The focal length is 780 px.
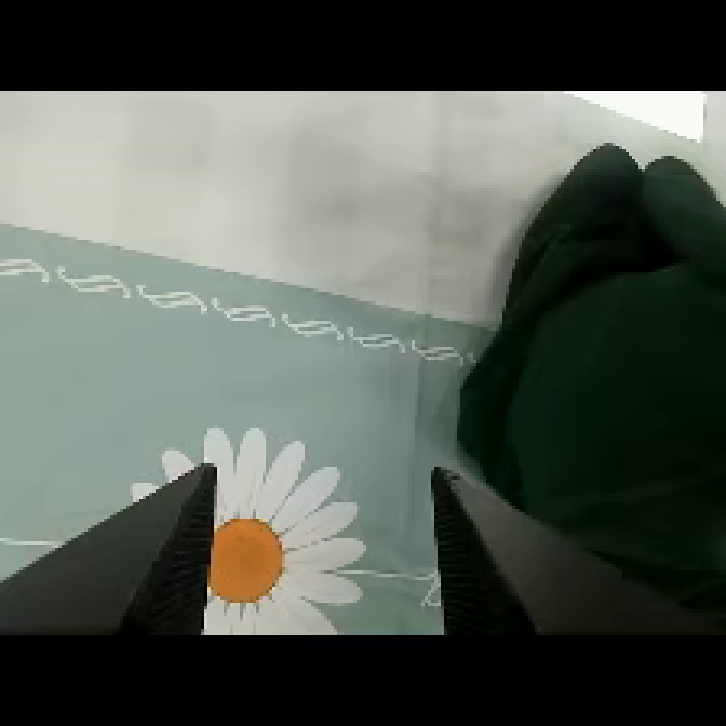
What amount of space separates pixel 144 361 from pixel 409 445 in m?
0.13

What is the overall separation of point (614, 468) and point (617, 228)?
135 millimetres

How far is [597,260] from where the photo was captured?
0.43 meters

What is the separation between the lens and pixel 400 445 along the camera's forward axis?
1.255 feet

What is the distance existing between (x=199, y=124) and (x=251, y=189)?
1.48 inches

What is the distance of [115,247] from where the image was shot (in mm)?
344

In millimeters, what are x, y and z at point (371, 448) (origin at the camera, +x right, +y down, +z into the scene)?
(16, 35, 377)

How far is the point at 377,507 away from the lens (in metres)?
0.37

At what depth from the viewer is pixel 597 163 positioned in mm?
438

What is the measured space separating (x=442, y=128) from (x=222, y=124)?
118mm

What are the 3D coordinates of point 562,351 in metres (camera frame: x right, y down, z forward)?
(0.119, -0.013, 0.416)

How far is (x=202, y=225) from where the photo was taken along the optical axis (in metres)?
0.36

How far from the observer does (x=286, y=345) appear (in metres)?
0.37

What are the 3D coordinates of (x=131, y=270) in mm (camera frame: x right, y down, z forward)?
(-92, -47, 345)

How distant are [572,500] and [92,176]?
0.28m

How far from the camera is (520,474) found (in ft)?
1.32

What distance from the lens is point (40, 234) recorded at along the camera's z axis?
333 mm

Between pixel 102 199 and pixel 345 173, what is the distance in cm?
11.9
